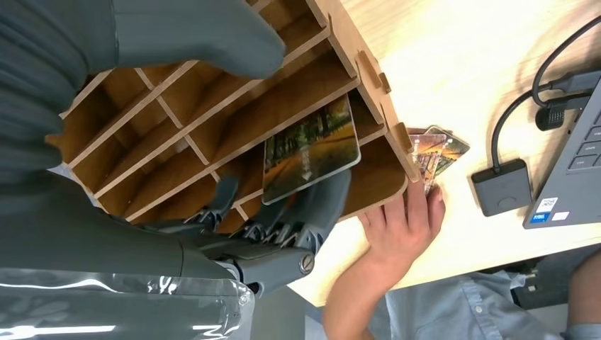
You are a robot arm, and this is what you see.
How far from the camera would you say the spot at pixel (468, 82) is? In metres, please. About 0.263 metres
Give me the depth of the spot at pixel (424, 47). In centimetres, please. About 24.6 centimetres
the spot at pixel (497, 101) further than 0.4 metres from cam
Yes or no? No
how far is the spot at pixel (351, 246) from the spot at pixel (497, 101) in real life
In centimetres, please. About 24.9 centimetres
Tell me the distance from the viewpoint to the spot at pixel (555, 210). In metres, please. About 0.342 metres
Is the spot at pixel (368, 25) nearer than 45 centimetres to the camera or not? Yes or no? Yes
